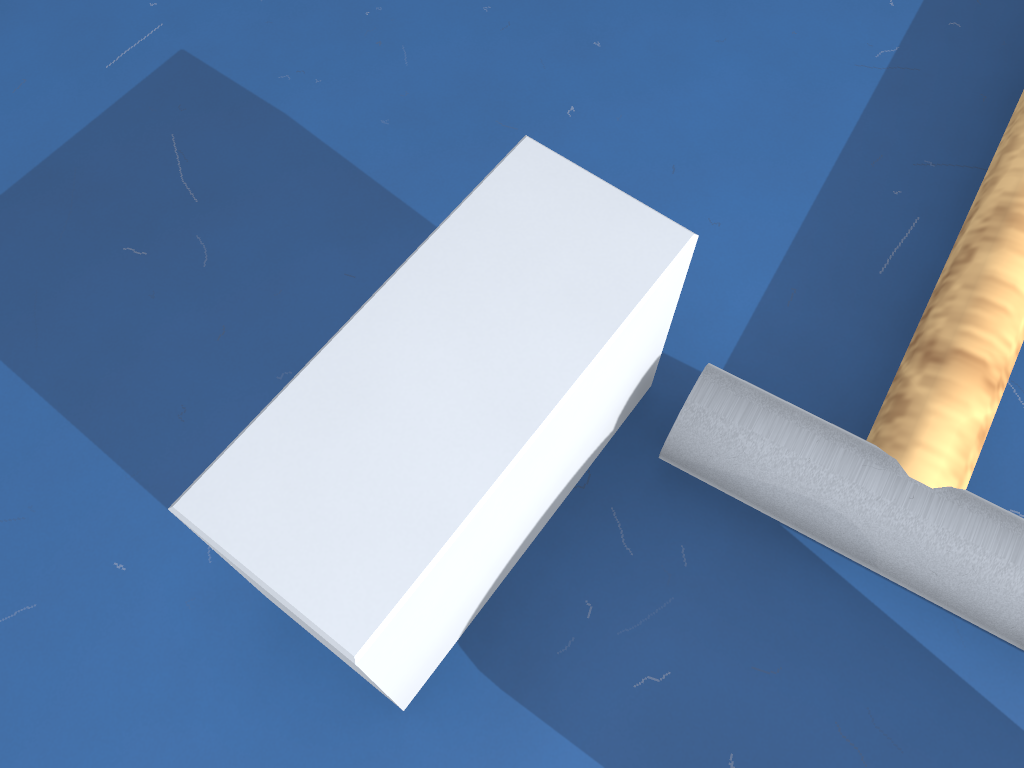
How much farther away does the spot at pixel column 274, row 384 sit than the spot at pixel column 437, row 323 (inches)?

2.9

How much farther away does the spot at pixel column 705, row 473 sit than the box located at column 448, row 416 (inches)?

2.1

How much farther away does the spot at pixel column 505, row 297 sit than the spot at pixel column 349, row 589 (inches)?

1.0

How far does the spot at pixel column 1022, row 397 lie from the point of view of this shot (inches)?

9.5

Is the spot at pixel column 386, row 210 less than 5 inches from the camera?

No.

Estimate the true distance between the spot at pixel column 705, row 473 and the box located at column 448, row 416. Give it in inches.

3.2

